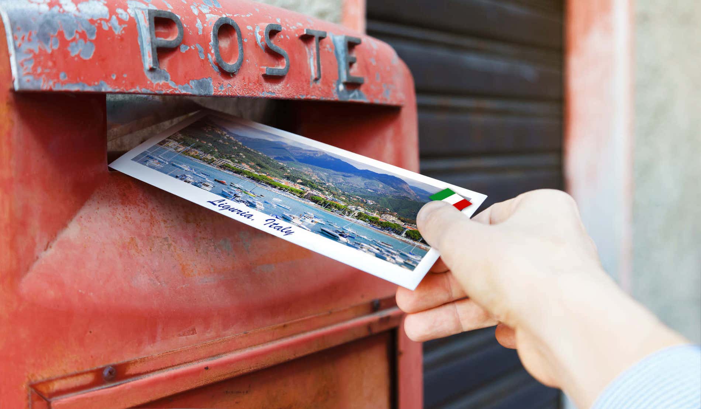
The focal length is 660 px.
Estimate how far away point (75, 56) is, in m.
0.265
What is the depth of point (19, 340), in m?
0.270
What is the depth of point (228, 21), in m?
0.307
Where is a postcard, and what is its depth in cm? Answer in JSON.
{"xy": [300, 190], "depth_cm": 33.7}
